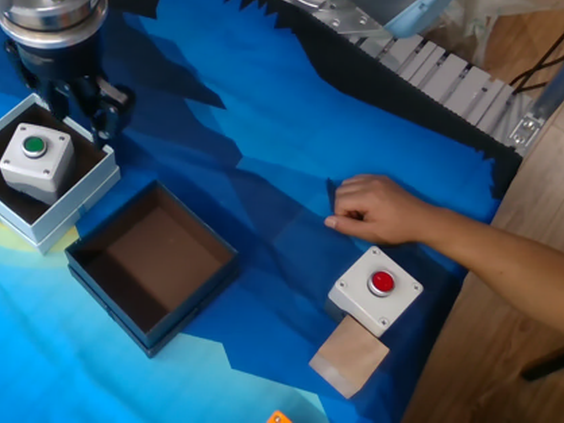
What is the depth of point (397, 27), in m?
0.884
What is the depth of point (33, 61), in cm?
51.2
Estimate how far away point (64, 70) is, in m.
0.516
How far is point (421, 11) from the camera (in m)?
0.847
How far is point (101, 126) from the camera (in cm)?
58.2
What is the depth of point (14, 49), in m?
0.583
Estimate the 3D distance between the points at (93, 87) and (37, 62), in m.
0.054
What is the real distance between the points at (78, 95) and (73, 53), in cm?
6.8
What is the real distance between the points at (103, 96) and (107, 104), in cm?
0.8
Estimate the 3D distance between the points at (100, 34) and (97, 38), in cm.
0.7
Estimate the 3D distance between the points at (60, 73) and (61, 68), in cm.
0.6
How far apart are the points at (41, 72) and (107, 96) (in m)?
0.062
